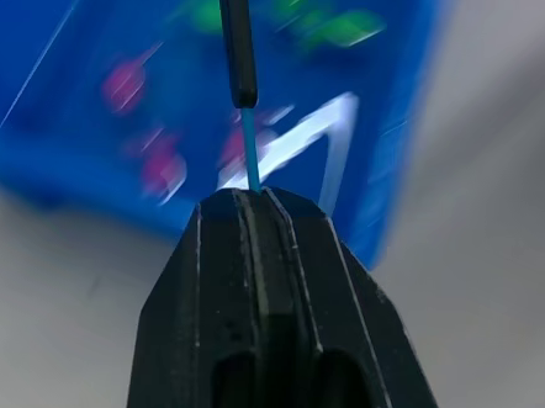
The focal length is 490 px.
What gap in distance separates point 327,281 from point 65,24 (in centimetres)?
24.5

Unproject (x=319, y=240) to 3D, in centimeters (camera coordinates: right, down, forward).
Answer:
(0.7, 0.5, 7.1)

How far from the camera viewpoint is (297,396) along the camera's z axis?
0.204 ft

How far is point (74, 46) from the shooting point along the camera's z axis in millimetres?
259

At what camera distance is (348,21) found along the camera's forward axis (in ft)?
0.921

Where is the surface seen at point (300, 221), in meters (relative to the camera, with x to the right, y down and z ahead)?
(0.004, 0.003, 0.074)

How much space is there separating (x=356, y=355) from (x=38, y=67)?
0.242 metres

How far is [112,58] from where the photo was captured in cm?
27.4

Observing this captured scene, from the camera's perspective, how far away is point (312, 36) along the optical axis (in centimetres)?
27.7

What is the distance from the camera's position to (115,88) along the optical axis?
10.57 inches

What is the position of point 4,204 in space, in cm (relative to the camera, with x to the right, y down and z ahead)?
(-14.8, 0.0, 25.4)

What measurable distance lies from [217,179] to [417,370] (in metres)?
0.192

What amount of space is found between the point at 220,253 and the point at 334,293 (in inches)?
0.65

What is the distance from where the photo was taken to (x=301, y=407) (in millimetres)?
62

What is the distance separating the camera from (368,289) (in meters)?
0.066

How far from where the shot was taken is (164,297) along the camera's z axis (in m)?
0.063
